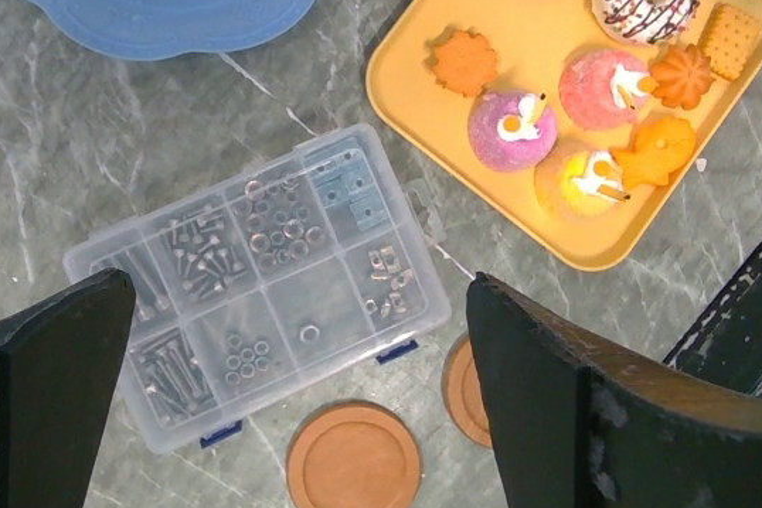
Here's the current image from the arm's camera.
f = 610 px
- If this photo were printed on thin paper and held up to a light, would the pink doughnut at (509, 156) look to the right or left of the orange square biscuit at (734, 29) when seen from the front?
= left
- Should I advise someone starting from the orange square biscuit to search to the left in the image for the pink doughnut?
= yes
- Scanning this photo from bottom to top, which do you reach first, the pink doughnut or the orange square biscuit?
= the pink doughnut
